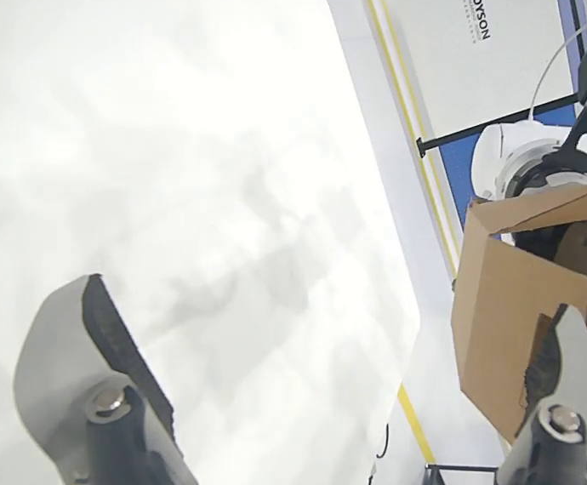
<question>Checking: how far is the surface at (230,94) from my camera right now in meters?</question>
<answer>0.410 m</answer>
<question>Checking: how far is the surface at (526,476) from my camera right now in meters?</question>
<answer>0.065 m</answer>
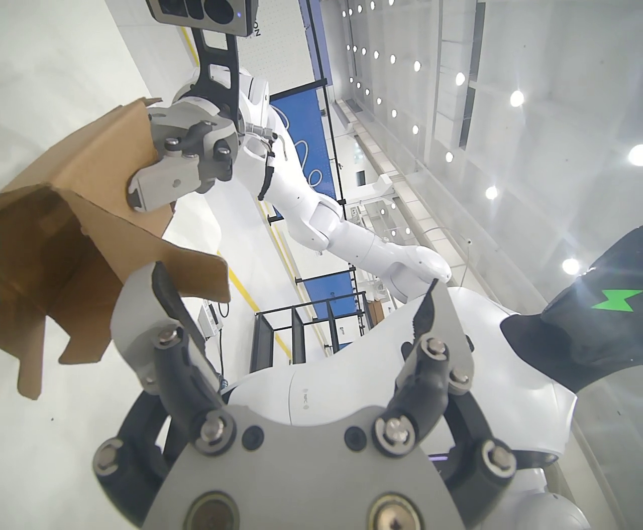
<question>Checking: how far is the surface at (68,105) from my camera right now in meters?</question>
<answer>0.291 m</answer>
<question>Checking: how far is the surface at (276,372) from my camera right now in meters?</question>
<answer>0.552 m</answer>
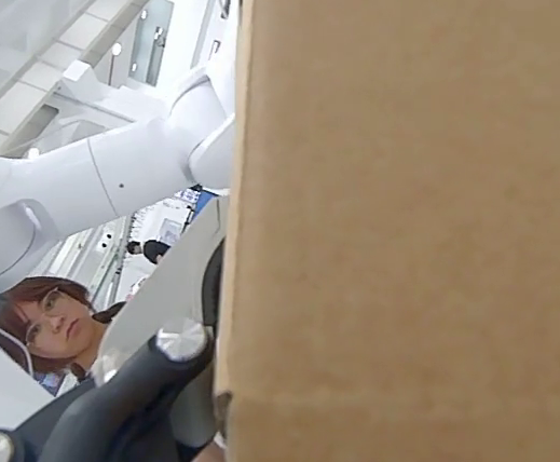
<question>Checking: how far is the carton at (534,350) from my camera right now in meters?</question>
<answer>0.060 m</answer>
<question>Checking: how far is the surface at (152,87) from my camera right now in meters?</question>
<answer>6.172 m</answer>
